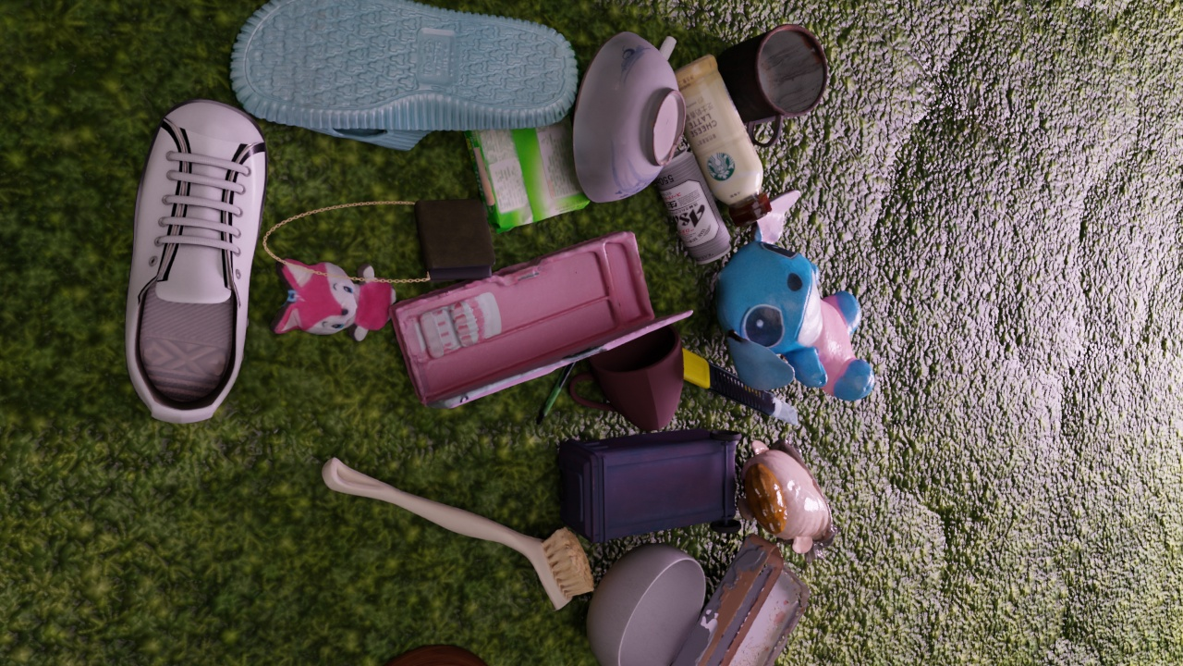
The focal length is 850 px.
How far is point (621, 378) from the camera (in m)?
0.760
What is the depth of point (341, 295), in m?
0.665
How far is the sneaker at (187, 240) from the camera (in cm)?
61.8
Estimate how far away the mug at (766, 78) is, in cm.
82.9
